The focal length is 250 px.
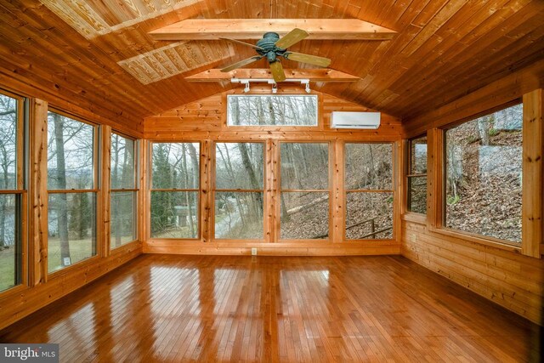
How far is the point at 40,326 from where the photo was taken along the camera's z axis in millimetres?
2479

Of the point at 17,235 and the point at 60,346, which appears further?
the point at 17,235

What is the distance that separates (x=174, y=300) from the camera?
3.05 m

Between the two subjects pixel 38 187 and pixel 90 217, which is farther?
pixel 90 217

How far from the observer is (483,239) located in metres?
3.21

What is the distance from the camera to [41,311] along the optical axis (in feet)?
9.11

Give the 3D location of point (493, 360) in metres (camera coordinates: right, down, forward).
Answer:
(1.77, 1.43, 2.03)

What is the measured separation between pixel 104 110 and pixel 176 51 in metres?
1.65

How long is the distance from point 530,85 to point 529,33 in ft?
2.13

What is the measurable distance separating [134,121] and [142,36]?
7.94 feet

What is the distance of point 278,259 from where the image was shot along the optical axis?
15.7 ft

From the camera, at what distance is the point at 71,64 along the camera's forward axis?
2.86 m

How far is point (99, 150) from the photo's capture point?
397 cm

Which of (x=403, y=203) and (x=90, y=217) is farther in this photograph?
(x=403, y=203)

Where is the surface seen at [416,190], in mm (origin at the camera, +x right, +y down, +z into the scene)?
(2723, 161, 4812)

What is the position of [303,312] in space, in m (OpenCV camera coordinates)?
(0.35, 1.42, 2.77)

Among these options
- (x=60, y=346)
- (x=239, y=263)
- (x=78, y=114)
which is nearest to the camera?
(x=60, y=346)

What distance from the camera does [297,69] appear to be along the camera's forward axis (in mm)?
4191

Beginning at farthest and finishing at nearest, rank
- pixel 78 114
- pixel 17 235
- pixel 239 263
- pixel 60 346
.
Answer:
pixel 239 263 → pixel 78 114 → pixel 17 235 → pixel 60 346

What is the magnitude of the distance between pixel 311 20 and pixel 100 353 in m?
3.78

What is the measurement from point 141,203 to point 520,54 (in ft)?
19.5

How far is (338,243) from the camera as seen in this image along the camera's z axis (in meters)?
5.06

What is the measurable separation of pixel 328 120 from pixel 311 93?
0.65 meters
